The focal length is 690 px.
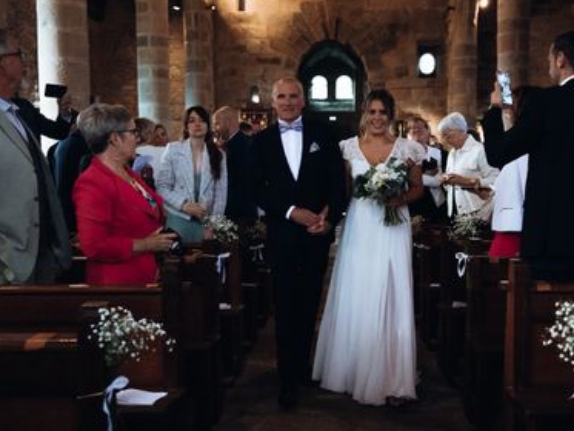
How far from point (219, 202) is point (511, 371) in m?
3.25

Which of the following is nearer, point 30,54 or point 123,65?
point 30,54

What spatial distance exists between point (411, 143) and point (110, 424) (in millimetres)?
2666

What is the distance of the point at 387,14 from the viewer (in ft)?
55.0

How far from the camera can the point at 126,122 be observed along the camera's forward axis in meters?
3.17

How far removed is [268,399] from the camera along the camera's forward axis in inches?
156

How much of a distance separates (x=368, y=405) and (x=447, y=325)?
89 centimetres

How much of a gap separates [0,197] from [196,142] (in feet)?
8.33

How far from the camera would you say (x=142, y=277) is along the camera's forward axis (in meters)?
3.20

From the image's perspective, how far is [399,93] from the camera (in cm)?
1695

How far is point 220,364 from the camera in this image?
373 cm

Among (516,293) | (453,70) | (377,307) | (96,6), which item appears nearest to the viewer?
(516,293)

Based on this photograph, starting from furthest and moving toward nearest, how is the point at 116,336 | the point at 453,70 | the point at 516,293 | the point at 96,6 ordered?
the point at 96,6 → the point at 453,70 → the point at 516,293 → the point at 116,336

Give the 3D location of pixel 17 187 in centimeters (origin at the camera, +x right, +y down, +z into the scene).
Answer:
(-109, -12, 292)

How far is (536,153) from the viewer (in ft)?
8.85

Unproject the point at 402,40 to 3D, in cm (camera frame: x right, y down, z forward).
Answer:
(282, -426, 1676)

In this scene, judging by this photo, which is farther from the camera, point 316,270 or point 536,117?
point 316,270

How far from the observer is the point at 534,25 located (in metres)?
18.8

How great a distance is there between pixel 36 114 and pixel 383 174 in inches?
86.1

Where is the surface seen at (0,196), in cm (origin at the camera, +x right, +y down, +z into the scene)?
(-115, -8, 290)

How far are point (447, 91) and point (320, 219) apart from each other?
13.5 metres

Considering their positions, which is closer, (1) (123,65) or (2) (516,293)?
(2) (516,293)

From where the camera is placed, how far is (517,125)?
267 centimetres
